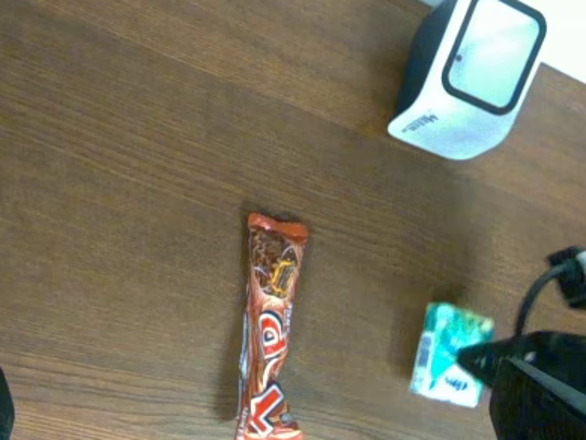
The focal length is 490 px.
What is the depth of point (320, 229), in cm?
41.5
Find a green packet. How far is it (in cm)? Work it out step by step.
Location: (459, 329)
Edges: (443, 399), (463, 310)
Span in pixels = √((463 − 443)² + (399 − 310)²) = 91 px
Physical span ≈ 7.6 cm
Distance from the camera = focal length × physical span ÷ span in pixels = 490 × 7.6 ÷ 91 = 40.9 cm
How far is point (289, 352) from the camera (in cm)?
39.6
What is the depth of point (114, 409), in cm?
35.2
